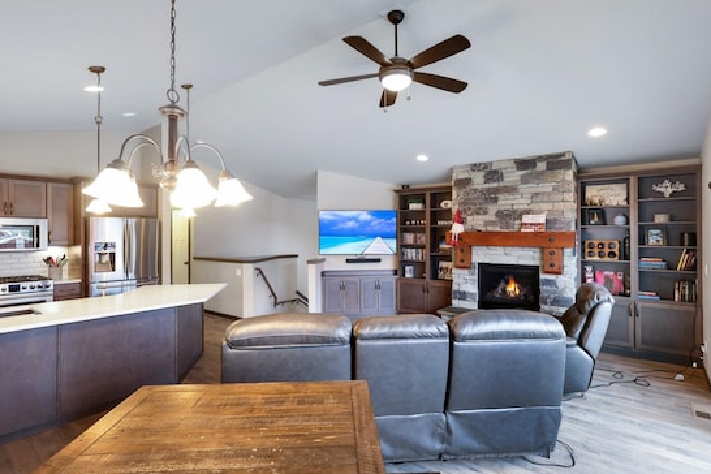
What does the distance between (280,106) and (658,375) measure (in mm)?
5176

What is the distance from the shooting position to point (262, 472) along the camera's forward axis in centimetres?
103

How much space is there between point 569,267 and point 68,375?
5.30 metres

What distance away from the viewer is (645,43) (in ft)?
9.67

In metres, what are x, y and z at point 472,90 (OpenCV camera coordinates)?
(1.19, -1.50, 3.89)

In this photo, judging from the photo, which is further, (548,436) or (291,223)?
(291,223)

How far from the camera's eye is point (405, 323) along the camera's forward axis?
7.42 ft

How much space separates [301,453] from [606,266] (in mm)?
5283

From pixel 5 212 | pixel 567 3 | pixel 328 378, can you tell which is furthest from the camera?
pixel 5 212

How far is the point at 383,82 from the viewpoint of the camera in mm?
2726

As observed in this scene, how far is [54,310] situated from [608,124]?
545 cm

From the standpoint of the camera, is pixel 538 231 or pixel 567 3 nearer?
pixel 567 3

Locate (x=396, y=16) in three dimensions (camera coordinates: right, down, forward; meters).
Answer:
(0.31, -1.67, 2.88)

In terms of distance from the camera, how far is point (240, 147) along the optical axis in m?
6.23

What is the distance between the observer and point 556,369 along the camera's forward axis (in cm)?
231

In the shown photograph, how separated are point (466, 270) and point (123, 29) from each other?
494 cm

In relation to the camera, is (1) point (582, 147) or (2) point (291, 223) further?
(2) point (291, 223)

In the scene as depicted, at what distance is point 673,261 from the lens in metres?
4.68

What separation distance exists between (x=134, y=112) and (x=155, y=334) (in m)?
2.60

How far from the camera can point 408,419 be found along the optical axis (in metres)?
2.29

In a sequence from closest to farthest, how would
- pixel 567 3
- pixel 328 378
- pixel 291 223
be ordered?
pixel 328 378 → pixel 567 3 → pixel 291 223

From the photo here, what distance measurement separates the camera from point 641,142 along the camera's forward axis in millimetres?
4305

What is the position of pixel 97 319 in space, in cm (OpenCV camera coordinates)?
(-202, 64, 303)
